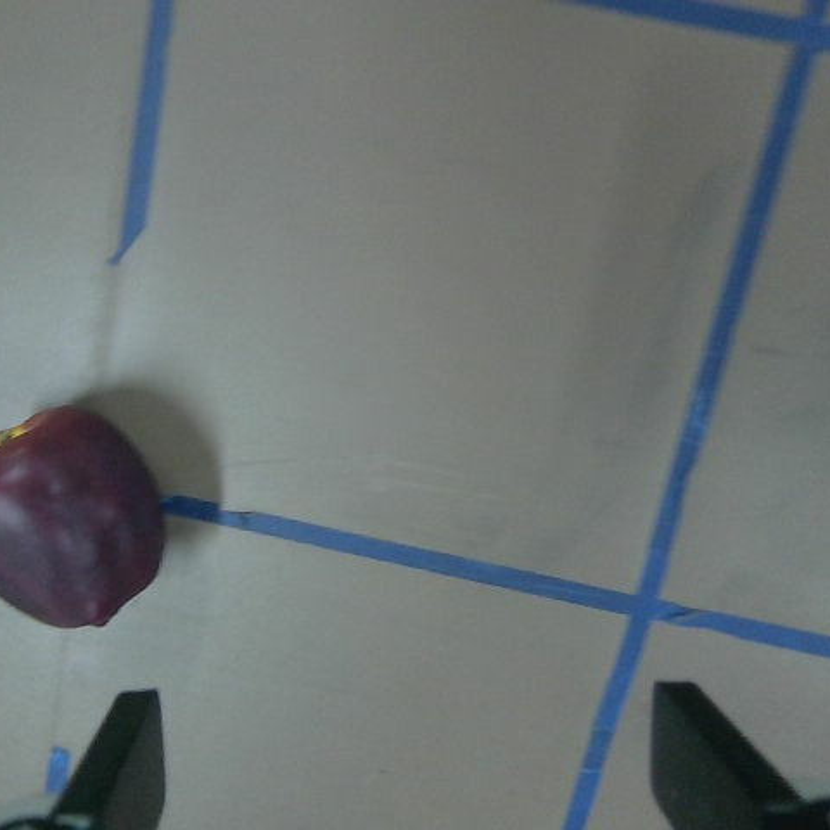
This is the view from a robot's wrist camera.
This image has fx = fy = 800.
Relative to the gripper, the apple at 52,505 is on the left.
Along the tool axis, the apple at 52,505 sits beyond the tool tip by 13.6 centimeters.
